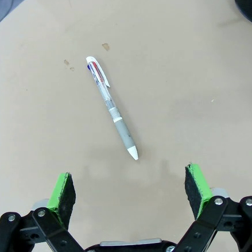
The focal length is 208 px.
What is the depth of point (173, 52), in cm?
24.9
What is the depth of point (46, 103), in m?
0.27
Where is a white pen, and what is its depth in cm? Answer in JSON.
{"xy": [111, 107], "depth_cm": 24.7}
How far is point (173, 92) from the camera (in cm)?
24.4
